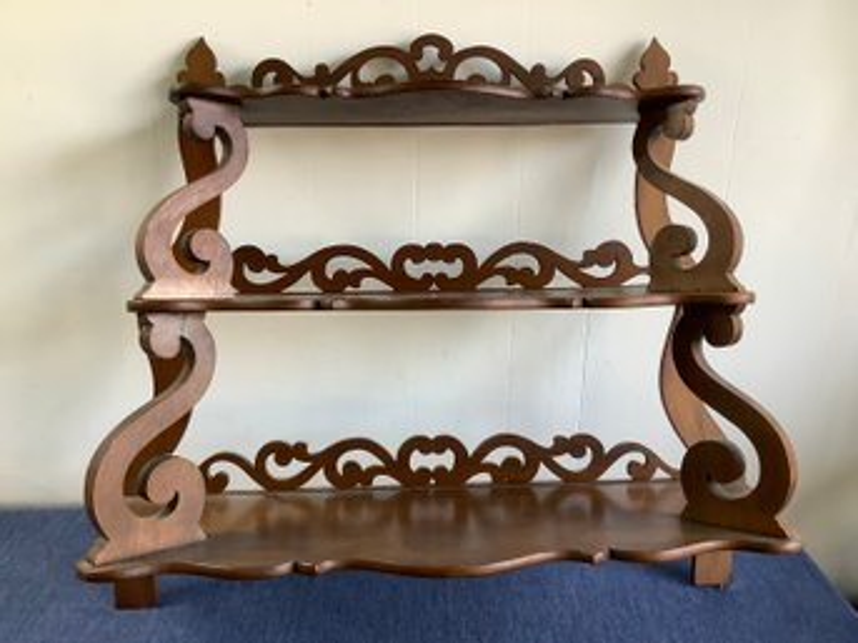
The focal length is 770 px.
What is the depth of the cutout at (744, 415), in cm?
79.8
